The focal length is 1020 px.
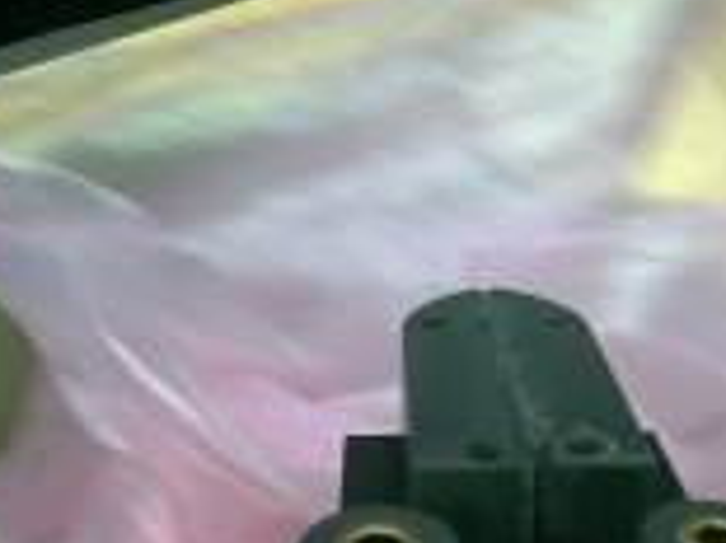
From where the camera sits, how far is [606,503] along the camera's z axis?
7.7 centimetres

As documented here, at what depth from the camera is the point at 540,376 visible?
0.305ft

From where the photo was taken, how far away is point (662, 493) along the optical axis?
80mm

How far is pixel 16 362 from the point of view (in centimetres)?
26.4

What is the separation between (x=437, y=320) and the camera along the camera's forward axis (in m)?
0.116

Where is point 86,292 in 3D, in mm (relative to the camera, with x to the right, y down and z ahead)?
(-44, 3, 164)

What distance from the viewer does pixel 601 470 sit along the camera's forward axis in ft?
0.252

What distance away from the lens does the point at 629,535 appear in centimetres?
7.7

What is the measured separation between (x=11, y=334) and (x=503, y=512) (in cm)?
20.8

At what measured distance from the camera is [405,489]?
86mm

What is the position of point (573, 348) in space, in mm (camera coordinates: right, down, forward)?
(21, 8, 100)

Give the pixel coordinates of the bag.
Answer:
[395, 180]
